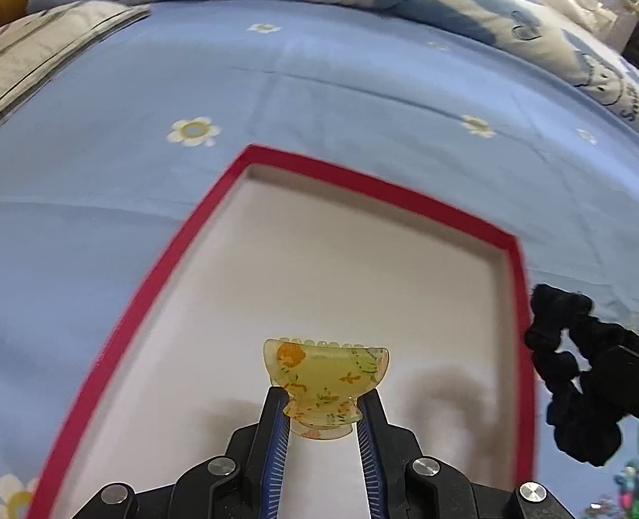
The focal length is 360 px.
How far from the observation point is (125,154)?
0.855 ft

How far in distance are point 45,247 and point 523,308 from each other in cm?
32.3

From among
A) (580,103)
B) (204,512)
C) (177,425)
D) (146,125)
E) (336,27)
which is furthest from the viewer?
(580,103)

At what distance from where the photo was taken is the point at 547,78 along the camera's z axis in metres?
0.630

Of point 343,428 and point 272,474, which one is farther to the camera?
point 343,428

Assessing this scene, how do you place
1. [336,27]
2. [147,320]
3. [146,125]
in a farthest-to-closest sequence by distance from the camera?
1. [336,27]
2. [146,125]
3. [147,320]

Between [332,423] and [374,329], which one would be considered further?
[374,329]

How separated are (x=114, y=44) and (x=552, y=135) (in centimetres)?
67.8

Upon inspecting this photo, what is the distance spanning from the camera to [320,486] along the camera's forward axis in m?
0.139

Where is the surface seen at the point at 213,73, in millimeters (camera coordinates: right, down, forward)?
(-120, -218, 362)

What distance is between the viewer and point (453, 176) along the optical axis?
12.23 inches

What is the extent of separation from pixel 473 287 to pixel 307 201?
0.437ft

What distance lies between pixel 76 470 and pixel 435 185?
32.3 centimetres

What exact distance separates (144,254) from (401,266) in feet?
0.543

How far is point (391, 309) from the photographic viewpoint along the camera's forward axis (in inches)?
8.32

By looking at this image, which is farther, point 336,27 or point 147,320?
point 336,27

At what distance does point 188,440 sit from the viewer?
0.467ft

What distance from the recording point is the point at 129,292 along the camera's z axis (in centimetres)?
18.7

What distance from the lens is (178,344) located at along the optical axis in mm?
172

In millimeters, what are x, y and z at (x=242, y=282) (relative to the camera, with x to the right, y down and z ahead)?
(-44, 13, 204)

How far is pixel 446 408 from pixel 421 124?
297mm

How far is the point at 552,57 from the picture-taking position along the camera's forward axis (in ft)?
2.036

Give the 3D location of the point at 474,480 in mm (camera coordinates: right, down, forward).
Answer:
(82, 114, 149)
